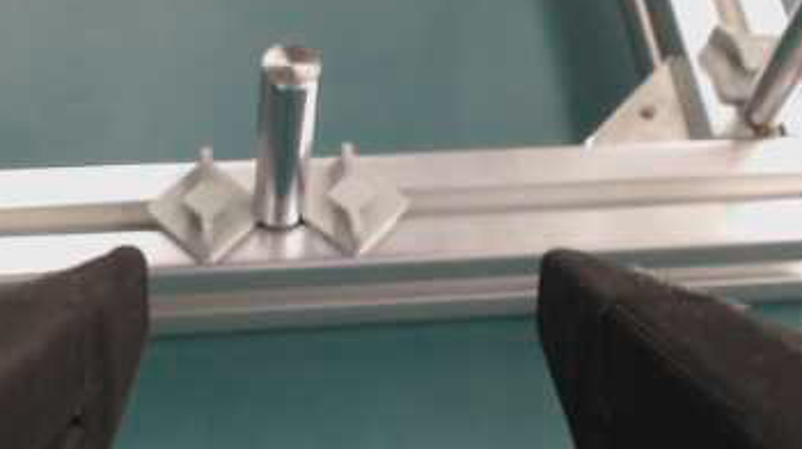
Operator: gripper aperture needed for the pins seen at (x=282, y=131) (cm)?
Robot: It's about 1.1 centimeters across.
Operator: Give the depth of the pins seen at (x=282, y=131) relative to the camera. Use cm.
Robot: Maybe 30.0 centimeters.
